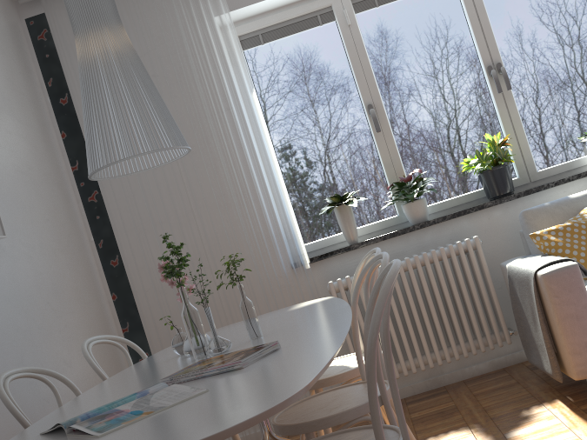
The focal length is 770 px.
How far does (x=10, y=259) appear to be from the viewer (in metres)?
3.48

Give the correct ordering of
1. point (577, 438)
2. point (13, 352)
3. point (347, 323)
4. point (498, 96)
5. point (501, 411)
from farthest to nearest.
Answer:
point (498, 96) > point (501, 411) > point (13, 352) > point (577, 438) > point (347, 323)

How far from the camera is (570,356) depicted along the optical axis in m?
3.27

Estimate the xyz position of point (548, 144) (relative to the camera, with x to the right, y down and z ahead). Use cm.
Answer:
(155, -46, 464)

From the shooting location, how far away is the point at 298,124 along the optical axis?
4757mm

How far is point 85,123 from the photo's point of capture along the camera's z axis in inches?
83.5

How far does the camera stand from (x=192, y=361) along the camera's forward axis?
96.8 inches

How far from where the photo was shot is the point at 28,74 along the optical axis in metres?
4.47

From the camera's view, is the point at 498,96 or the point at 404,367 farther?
the point at 498,96

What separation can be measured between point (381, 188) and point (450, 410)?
146cm

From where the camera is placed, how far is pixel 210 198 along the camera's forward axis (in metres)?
4.45

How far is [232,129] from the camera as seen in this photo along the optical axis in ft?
14.6

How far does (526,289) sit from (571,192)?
1.06m

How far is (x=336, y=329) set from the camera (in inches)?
83.1

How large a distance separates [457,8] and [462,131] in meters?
0.75

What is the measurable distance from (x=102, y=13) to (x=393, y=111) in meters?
2.82

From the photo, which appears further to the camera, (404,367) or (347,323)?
(404,367)

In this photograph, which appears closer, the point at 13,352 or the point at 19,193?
the point at 13,352

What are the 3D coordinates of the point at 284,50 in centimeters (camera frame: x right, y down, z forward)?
(-5, -104, 477)

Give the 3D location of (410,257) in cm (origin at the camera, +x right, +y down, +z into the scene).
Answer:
(67, 22, 444)

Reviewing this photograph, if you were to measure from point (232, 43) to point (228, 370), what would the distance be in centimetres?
291

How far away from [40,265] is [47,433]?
80.1 inches

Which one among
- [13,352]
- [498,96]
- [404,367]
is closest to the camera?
[13,352]
